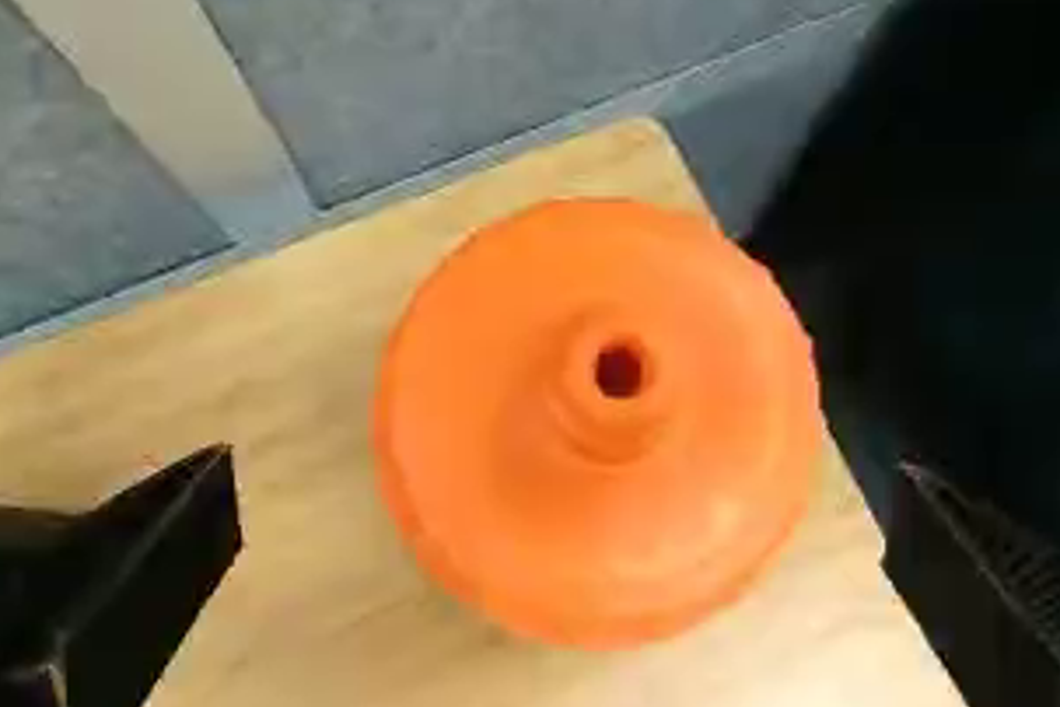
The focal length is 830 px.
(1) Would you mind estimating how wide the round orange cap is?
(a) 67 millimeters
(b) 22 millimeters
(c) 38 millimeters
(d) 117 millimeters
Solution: (a)
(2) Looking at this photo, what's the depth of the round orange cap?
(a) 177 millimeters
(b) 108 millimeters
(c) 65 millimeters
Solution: (b)
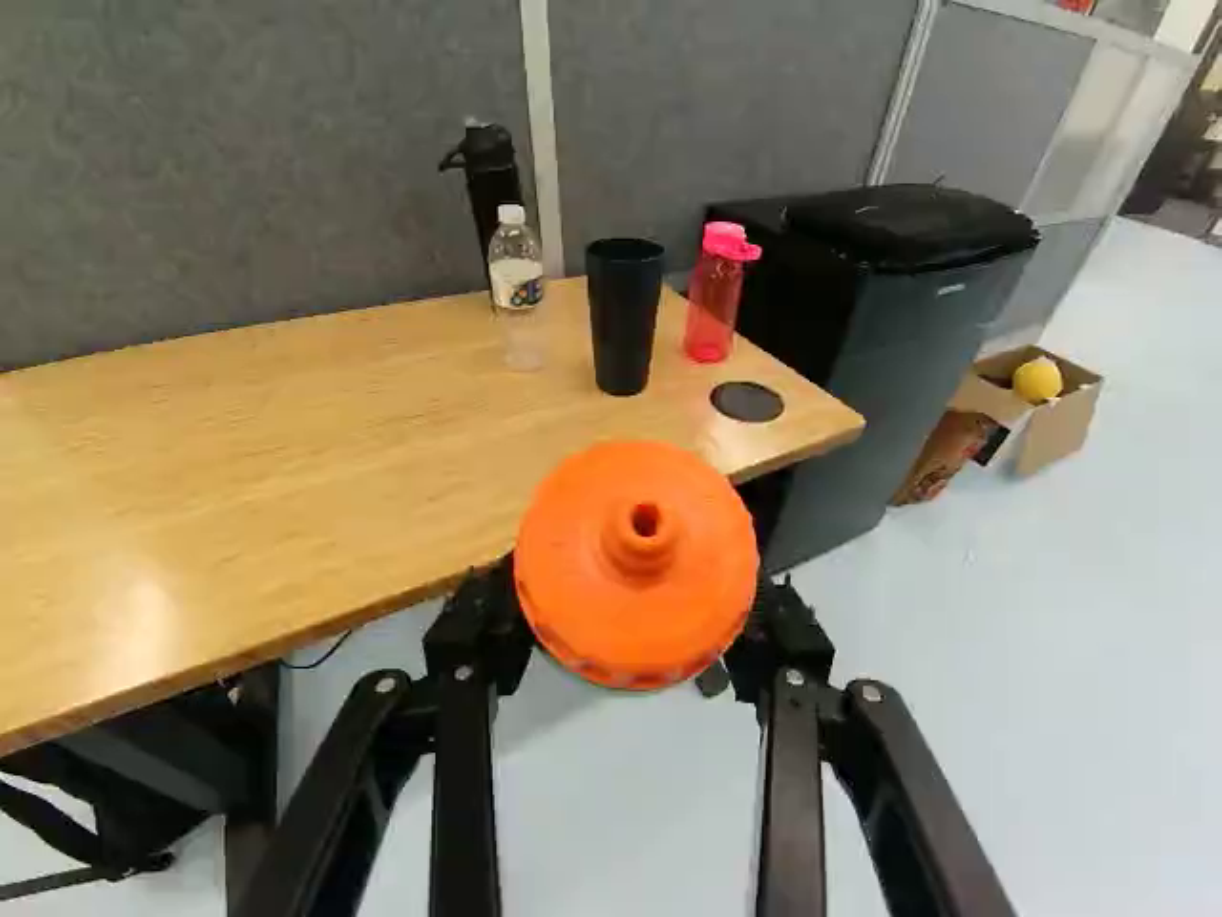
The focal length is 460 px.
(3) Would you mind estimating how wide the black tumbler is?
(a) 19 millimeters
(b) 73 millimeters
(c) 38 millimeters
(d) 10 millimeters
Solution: (b)
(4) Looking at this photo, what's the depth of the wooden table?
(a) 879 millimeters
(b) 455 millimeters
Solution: (b)
